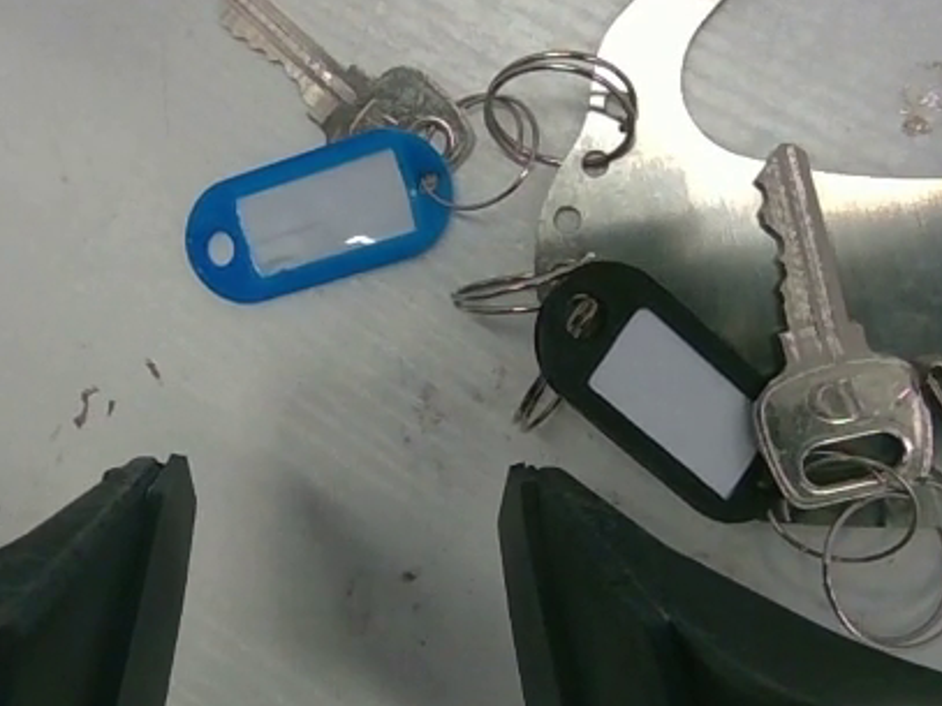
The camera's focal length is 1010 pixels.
**Question:** The arm nudges the blue-tagged key at (325, 216) directly toward the black-tagged key at (653, 378). In which image direction does the blue-tagged key at (325, 216) move, left or right?
A) right
B) left
**Answer:** A

**Question:** In which direction, rightward or leftward from the camera, would a sideways sweep of the blue-tagged key at (325, 216) bring it into contact with the black-tagged key at (653, 378)?
A) rightward
B) leftward
**Answer:** A

